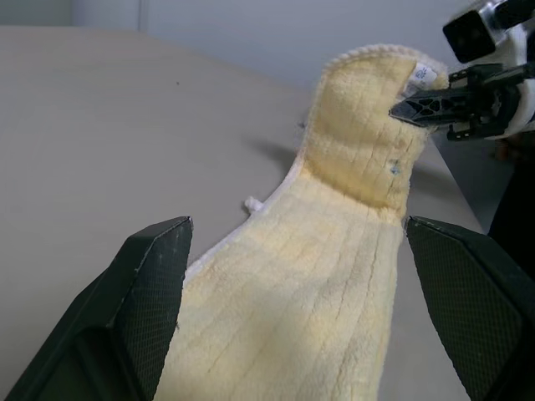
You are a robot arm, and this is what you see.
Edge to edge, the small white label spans 1.9 cm.
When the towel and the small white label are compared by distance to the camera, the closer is the towel.
